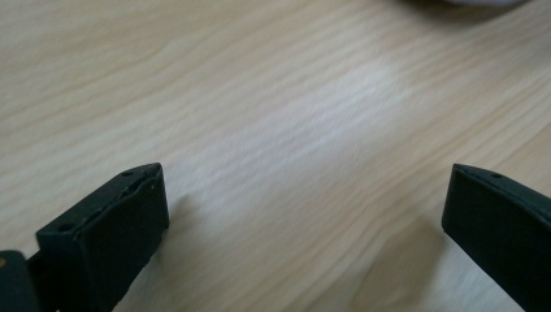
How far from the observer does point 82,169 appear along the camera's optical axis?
10.3 cm

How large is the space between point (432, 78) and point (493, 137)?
0.03 meters

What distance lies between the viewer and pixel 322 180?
103 millimetres

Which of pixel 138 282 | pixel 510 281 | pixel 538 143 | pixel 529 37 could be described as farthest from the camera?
pixel 529 37

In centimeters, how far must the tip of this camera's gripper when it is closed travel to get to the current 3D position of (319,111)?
2.6

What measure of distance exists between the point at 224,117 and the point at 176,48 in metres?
0.04

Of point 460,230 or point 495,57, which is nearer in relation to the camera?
point 460,230

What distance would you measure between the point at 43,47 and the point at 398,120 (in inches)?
6.29

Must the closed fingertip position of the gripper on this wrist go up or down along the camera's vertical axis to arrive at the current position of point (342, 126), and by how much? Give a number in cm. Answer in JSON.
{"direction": "up", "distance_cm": 1.8}

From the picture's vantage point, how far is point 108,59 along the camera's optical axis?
0.409 ft

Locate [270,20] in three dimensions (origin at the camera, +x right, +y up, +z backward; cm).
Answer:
(-0.2, 6.6, -13.6)

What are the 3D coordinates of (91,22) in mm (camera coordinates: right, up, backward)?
(-88, 64, -134)

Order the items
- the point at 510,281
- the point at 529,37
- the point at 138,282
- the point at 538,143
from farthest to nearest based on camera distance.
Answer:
the point at 529,37
the point at 538,143
the point at 138,282
the point at 510,281

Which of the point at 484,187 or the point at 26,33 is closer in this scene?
the point at 484,187

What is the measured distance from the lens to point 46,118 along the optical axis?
0.11m

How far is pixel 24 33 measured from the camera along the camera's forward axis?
130 mm

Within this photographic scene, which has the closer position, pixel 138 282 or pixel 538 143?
pixel 138 282

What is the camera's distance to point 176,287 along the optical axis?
8.8cm

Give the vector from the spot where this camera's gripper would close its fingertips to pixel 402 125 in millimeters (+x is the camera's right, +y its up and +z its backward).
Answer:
(41, 19, -1)

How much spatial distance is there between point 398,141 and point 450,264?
4.6 cm

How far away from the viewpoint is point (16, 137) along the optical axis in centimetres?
10.8

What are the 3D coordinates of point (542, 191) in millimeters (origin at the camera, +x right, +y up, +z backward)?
(99, -13, -103)

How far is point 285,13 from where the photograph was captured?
138mm

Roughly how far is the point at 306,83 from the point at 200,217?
69 mm

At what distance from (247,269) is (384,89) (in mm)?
91

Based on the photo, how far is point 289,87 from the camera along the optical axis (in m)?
0.12

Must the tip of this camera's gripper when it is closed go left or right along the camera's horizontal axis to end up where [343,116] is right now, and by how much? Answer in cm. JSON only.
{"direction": "right", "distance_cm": 1.8}
